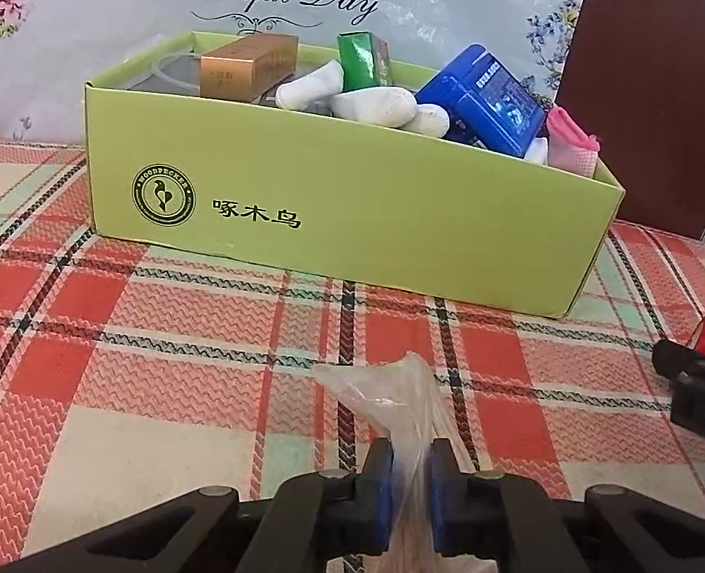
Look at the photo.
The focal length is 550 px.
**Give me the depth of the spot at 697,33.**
about 36.1 cm

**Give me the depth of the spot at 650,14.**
about 35.7 cm

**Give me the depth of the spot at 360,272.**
about 28.9 cm

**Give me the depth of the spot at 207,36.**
about 36.6 cm

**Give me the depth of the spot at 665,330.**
about 31.5 cm

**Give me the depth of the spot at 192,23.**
about 36.5 cm

